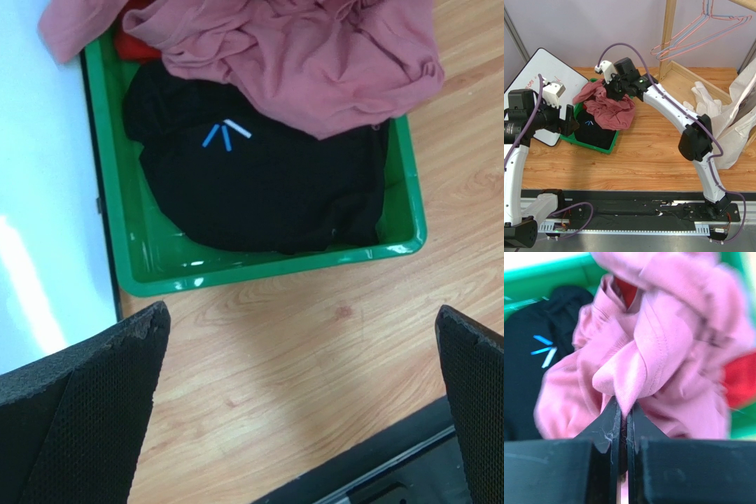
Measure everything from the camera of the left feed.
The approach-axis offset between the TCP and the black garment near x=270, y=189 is 20.6 cm.
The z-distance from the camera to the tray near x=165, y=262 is 40.4 cm.
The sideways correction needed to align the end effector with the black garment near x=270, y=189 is 2.9 cm left.
